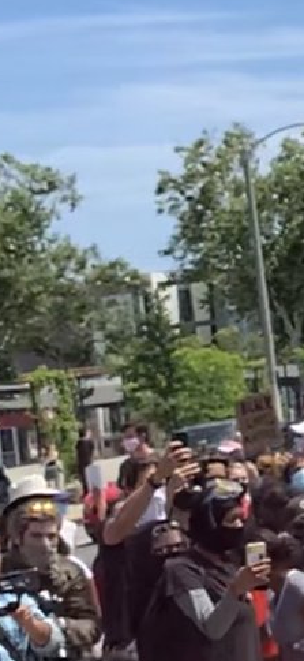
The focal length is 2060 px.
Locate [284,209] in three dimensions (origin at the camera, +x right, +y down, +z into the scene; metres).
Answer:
(3.88, -3.54, 60.26)

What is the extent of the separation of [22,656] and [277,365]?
172ft

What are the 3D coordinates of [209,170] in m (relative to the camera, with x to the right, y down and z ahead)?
(1.65, -4.61, 59.14)

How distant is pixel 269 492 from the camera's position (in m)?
11.0

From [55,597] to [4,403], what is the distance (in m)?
58.7

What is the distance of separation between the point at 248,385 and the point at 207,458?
148 ft

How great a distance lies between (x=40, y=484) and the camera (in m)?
9.62

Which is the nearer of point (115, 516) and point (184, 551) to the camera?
point (184, 551)

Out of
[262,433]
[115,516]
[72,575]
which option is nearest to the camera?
[72,575]

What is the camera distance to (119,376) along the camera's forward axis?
5472 cm

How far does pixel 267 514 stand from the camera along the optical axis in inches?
417

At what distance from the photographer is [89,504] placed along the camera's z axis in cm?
1760

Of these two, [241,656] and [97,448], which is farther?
[97,448]

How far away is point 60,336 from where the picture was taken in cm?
6940

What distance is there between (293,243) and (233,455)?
1889 inches

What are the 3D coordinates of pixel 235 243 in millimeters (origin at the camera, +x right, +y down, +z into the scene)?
(2369, -2466, 58588)

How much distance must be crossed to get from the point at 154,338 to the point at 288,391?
44.4 feet

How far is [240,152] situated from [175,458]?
154 ft

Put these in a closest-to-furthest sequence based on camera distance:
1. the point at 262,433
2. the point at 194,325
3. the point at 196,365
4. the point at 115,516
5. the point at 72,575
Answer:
the point at 72,575, the point at 115,516, the point at 262,433, the point at 196,365, the point at 194,325

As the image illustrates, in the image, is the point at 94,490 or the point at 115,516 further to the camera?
the point at 94,490

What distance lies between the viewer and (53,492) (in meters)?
9.64

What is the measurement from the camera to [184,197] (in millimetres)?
59727

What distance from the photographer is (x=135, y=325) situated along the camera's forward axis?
58.7m
